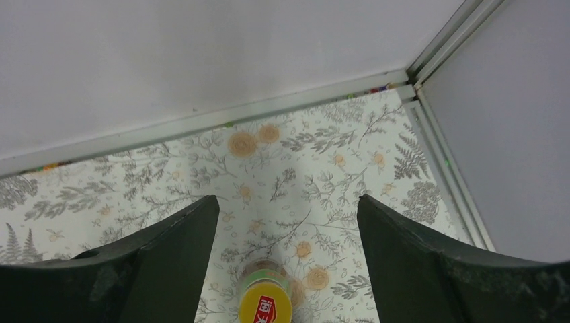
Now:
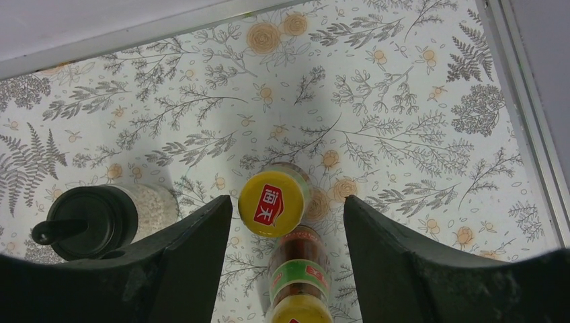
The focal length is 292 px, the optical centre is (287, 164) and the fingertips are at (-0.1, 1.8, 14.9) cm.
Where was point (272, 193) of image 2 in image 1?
[267, 302]
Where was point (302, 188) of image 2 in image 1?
[285, 287]
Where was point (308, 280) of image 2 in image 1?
out of view
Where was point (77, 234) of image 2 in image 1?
out of view
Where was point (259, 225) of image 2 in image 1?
out of view
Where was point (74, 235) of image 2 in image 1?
out of view
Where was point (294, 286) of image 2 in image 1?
out of view
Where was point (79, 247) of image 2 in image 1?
out of view
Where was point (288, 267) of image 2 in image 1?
out of view
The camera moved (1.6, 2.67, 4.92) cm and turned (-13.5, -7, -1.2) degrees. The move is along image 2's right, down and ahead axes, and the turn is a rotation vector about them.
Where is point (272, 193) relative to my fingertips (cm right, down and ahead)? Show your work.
Same point in image 1: (267, 302)
Lens distortion: small
Without the rotation = (267, 302) rotated by (13.5, 7, 1.2) degrees = (301, 225)
Shift in y = 225 - 193 = 32 px
Pixels from centre = 225 - 164 = 61 px
Depth = (focal length * move down - pixels from centre * move ahead) / shift = (292 * 2.67 - 61 * 4.92) / 32 = (779.64 - 300.12) / 32 = 479.52 / 32 = 15.0 cm
Right of the camera = (x - centre x) * depth / focal length = (272 - 287) * 15.0 / 292 = -0.8 cm
Down from the camera = (y - centre y) * depth / focal length = (193 - 164) * 15.0 / 292 = 1.5 cm
From the fingertips = (right, down, depth) - fingertips = (-0.8, 1.5, 15.0) - (-0.1, 1.8, 14.9) = (-0.7, -0.3, 0.1) cm
Between the fingers? yes
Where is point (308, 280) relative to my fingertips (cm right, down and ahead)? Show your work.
Same point in image 1: out of view, so can't triangulate
Depth: about 17.3 cm
Right of the camera = (x - centre x) * depth / focal length = (308 - 287) * 17.3 / 292 = 1.2 cm
Down from the camera = (y - centre y) * depth / focal length = (280 - 164) * 17.3 / 292 = 6.9 cm
From the fingertips = (right, down, depth) - fingertips = (1.2, 6.9, 17.3) - (-0.1, 1.8, 14.9) = (1.3, 5.1, 2.4) cm
Between the fingers? no
